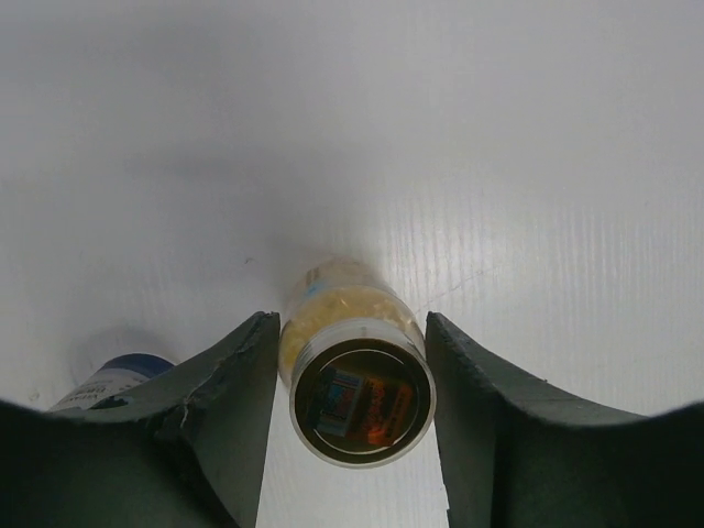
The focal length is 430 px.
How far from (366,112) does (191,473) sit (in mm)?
164

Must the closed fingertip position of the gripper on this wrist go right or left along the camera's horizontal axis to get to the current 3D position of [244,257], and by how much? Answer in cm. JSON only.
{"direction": "left", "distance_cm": 5.0}

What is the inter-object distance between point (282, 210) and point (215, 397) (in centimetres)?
12.7

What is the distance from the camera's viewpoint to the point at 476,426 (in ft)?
0.28

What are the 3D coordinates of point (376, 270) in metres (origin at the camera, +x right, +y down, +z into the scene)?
(0.012, 0.001, 0.206)

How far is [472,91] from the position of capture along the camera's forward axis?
0.644 feet

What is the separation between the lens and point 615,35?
0.651ft

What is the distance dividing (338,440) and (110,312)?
0.453 feet

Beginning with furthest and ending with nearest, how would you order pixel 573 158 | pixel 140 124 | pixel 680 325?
1. pixel 680 325
2. pixel 573 158
3. pixel 140 124

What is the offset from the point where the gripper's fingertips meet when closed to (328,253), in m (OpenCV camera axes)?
(-0.011, -0.025, 0.053)

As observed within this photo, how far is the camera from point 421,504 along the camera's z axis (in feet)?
0.76

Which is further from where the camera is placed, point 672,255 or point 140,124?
point 672,255

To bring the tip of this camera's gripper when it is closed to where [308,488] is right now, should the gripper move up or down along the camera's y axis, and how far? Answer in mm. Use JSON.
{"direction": "down", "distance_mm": 97}

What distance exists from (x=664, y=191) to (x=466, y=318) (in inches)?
4.65

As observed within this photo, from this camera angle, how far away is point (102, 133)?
184 millimetres

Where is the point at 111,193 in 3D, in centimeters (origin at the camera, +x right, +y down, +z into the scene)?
(-10.6, -3.3, 18.9)

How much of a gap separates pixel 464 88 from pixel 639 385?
0.601 ft

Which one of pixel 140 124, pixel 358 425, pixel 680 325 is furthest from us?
pixel 680 325

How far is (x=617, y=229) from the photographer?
0.21 m

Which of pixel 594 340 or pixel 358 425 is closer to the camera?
pixel 358 425

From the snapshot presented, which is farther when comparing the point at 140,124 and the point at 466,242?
the point at 466,242

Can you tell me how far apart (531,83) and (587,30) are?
3.5 cm

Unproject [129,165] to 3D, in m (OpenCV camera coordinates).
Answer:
(-0.098, -0.045, 0.187)

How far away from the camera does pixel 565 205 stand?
8.27 inches

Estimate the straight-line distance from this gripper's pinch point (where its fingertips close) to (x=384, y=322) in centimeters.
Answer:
3.1

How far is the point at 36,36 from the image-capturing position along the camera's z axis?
0.576ft

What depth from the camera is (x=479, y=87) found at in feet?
0.64
